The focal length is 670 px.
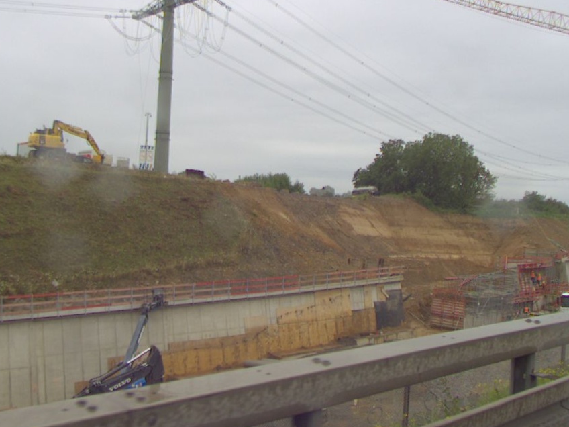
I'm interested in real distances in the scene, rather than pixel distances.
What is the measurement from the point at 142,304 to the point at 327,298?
20.1 m

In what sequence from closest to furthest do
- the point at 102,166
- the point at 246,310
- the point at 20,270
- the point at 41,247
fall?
the point at 20,270, the point at 41,247, the point at 246,310, the point at 102,166

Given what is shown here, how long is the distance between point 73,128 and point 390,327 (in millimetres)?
36399

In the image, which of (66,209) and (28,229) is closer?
(28,229)

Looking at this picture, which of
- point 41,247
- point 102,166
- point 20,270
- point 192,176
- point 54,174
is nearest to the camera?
point 20,270

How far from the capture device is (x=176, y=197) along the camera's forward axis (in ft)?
205

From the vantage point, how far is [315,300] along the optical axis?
58.0m

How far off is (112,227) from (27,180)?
805cm

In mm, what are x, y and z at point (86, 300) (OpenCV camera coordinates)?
(-12617, 5326, 41144)

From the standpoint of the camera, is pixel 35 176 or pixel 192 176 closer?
pixel 35 176

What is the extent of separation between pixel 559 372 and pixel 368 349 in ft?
115

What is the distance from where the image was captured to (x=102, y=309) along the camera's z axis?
42.0m

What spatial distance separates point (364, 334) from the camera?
6114 cm

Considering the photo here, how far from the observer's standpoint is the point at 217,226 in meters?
61.2

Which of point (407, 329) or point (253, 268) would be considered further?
point (407, 329)

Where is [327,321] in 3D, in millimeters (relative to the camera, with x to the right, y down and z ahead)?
(3645, 9083, 58708)

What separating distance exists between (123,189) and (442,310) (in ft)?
126

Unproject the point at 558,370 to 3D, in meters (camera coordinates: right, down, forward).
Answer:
(9.34, 5.19, 24.04)

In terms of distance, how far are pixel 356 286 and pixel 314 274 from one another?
13.3 feet

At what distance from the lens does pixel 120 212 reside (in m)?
55.5

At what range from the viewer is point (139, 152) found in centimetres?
7218

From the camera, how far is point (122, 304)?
141 feet

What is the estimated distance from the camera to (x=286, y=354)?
52.9 m
